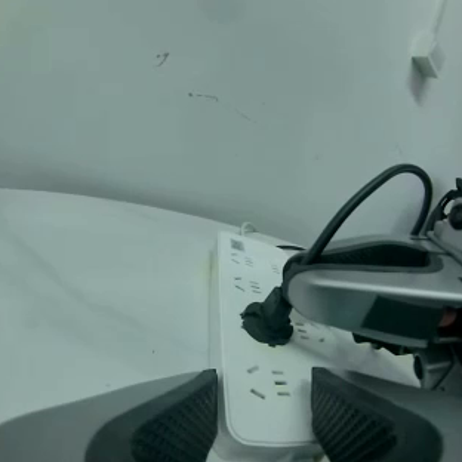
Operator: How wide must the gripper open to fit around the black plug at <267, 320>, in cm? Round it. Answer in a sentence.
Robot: Width-wise, the black plug at <267, 320> comes in at 3 cm.
